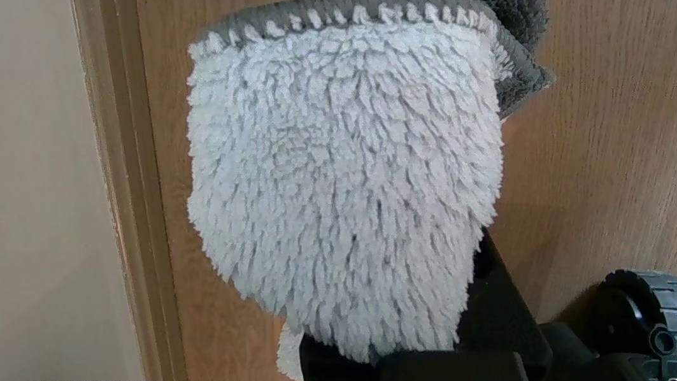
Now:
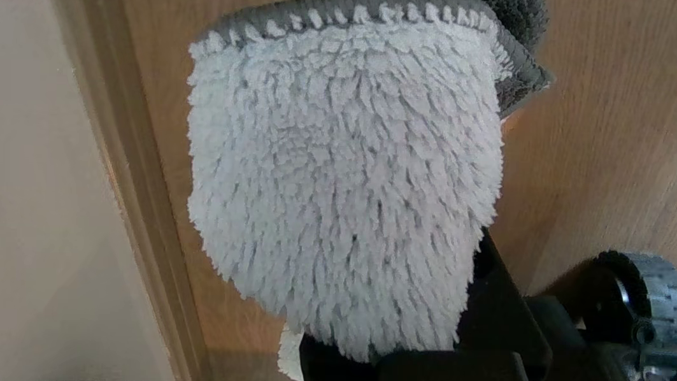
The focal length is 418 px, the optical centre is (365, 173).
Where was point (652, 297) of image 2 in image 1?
[666, 310]
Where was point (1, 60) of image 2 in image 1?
[20, 46]
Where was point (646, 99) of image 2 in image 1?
[634, 111]
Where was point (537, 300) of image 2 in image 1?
[546, 327]
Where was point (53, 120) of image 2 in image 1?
[60, 115]
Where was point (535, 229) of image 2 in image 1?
[538, 251]
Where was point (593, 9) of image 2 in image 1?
[575, 24]
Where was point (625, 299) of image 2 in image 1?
[638, 315]
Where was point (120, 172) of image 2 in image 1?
[118, 181]
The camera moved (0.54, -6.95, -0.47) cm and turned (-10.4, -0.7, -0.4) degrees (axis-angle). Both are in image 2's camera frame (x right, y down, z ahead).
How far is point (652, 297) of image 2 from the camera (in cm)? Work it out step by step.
Same point in image 1: (666, 310)
Lens distortion: small
Without the rotation = (666, 310) rotated by (10.4, 0.7, 0.4) degrees = (660, 233)
Shift in y = 233 - 297 = -64 px
Pixels from centre = 233 - 173 = 60 px
Depth = (focal length * move down - pixels from centre * move ahead) / shift = (418 * (-6.95) - 60 * (-0.47)) / (-64) = (-2905.1 - (-28.2)) / (-64) = -2876.9 / (-64) = 45.0 cm
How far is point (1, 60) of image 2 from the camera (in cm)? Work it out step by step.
Same point in image 1: (20, 46)
Lens distortion: small
Without the rotation = (20, 46) rotated by (10.4, 0.7, 0.4) degrees = (4, -44)
Shift in y = -44 - 60 = -104 px
Pixels from centre = -44 - 173 = -217 px
Depth = (focal length * move down - pixels from centre * move ahead) / shift = (418 * (-6.95) - (-217) * (-0.47)) / (-104) = (-2905.1 - 101.99) / (-104) = -3007.09 / (-104) = 28.9 cm
